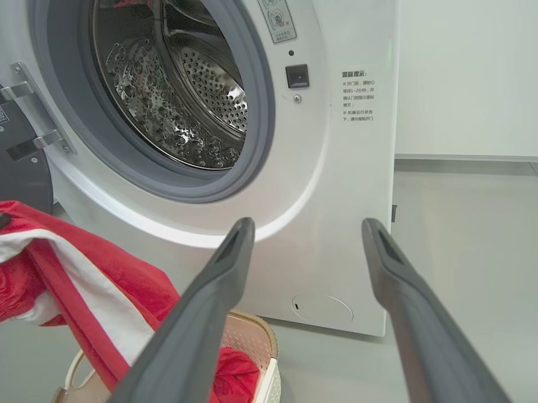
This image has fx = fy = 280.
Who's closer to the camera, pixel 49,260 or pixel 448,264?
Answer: pixel 49,260
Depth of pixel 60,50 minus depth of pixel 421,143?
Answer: about -46.3 centimeters
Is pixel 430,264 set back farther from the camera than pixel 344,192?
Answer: yes
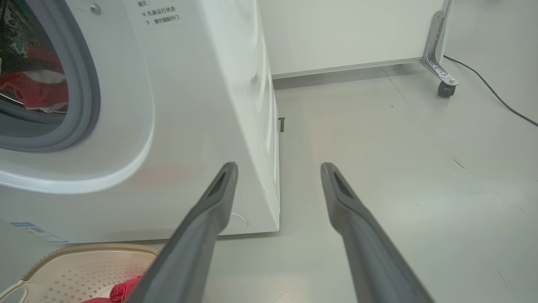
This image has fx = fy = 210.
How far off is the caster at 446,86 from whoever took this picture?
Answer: about 66.1 centimeters
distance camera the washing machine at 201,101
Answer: about 20.8 centimeters
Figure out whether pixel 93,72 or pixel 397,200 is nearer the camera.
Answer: pixel 93,72
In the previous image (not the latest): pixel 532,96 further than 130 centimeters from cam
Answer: no
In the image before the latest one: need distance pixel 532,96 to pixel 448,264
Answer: about 50.1 centimeters
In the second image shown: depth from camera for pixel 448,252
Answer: about 37.2 centimeters
